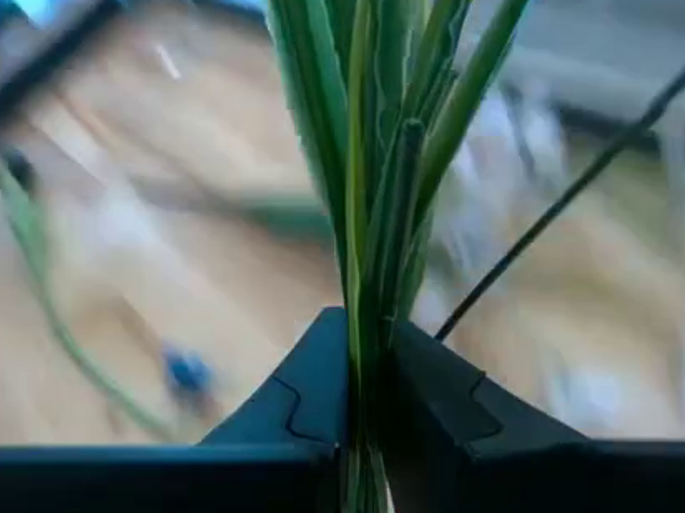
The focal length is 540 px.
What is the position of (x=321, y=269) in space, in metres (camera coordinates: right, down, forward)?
(-0.012, 0.007, 0.309)

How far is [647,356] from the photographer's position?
0.230 meters

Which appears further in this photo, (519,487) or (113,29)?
(113,29)

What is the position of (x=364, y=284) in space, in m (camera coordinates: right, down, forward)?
(0.004, 0.005, 0.094)

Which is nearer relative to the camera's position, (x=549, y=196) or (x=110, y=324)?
(x=549, y=196)

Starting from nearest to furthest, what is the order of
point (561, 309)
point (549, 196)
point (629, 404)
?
point (629, 404) < point (561, 309) < point (549, 196)

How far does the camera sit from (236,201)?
0.361 metres

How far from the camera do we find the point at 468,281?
10.39 inches

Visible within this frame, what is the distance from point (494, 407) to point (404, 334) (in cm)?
2.6

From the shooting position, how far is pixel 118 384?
0.313 metres

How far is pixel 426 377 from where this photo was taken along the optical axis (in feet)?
0.248

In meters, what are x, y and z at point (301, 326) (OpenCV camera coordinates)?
(-0.022, 0.038, 0.294)

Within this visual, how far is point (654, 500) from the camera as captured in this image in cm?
3.6

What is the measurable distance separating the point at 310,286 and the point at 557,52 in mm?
208

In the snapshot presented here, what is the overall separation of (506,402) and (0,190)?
0.529 meters

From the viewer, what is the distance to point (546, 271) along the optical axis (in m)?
0.264

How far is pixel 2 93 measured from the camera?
54.1 centimetres

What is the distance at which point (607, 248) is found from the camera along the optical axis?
0.260 m

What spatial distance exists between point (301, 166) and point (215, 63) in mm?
172

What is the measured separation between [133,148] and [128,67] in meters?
0.128

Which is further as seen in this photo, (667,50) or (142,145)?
(142,145)

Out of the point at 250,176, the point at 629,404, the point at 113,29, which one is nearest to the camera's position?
the point at 629,404

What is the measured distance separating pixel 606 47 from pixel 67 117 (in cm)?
45.7
